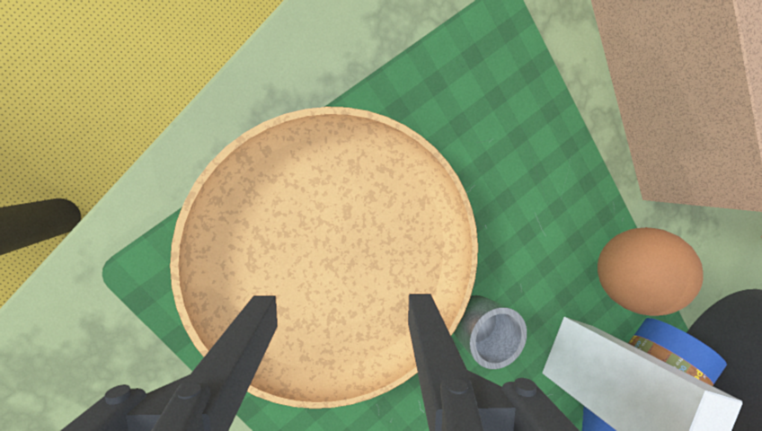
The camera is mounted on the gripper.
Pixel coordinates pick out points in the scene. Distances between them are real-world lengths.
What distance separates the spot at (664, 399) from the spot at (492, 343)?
Around 8.5 centimetres
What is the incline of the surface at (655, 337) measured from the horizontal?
Around 88 deg
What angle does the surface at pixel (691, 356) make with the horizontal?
Around 39 deg
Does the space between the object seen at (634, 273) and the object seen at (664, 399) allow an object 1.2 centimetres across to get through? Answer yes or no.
Yes
